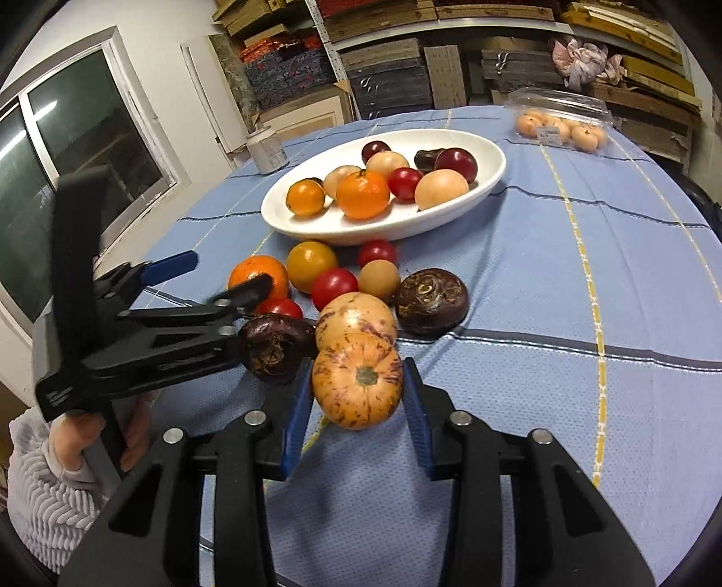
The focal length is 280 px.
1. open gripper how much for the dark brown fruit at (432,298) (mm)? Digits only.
42
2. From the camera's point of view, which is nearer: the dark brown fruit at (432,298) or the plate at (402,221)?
dark brown fruit
